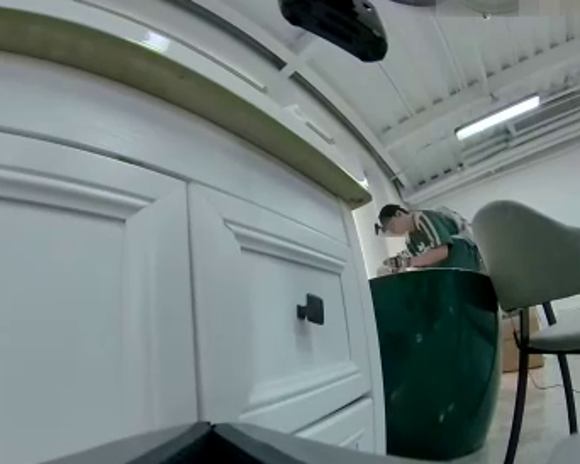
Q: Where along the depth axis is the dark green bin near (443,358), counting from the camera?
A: Roughly 76.1 centimeters.
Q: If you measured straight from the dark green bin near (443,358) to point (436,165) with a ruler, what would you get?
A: Roughly 414.1 centimeters.
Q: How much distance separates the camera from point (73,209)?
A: Roughly 12.9 centimeters.
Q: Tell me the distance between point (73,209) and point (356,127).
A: Roughly 356.4 centimeters.
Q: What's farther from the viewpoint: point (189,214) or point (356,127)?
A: Point (356,127).
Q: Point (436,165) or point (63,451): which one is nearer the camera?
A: Point (63,451).
